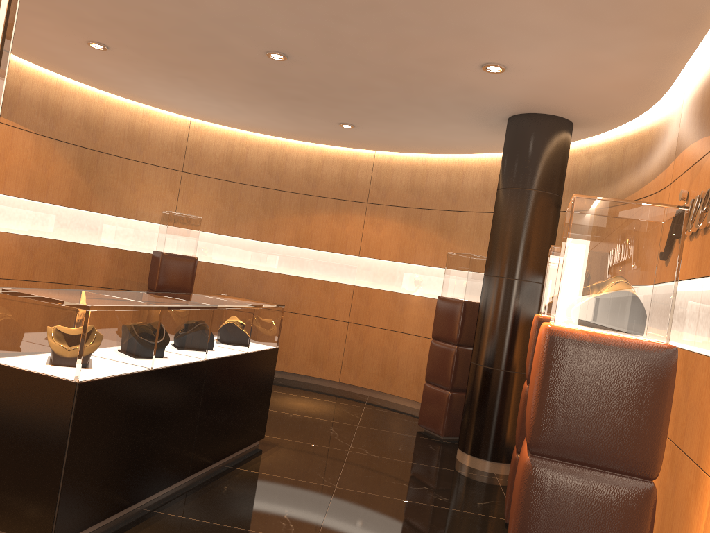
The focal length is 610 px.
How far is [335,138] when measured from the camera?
26.4ft

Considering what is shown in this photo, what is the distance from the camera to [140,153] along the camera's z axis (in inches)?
312

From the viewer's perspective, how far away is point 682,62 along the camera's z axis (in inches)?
161

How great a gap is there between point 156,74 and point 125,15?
1548 mm

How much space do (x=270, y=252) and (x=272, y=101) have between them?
2513 mm

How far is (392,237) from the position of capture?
328 inches

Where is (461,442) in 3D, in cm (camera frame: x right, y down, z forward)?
(101, 166, 581)

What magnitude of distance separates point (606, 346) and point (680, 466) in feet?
4.73

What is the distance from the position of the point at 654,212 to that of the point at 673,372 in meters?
0.58

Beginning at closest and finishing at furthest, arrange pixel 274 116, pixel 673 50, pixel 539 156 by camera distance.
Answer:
pixel 673 50 → pixel 539 156 → pixel 274 116

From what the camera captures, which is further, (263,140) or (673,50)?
(263,140)

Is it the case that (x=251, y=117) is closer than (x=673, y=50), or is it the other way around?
(x=673, y=50)

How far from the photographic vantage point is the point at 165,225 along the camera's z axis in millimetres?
7485

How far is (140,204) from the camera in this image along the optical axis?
315 inches

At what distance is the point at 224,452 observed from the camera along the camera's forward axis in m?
4.63

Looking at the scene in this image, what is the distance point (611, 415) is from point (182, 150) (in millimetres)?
7148

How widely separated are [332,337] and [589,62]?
522 cm

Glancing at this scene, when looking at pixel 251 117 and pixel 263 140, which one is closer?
pixel 251 117

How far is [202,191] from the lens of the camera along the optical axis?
27.5 feet

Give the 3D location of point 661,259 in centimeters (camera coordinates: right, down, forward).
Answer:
(111, -3, 223)

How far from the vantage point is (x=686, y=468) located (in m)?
3.07

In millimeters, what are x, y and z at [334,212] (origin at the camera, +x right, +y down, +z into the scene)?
(-286, -761, 8595)

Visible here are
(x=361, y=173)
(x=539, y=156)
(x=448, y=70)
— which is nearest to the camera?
(x=448, y=70)
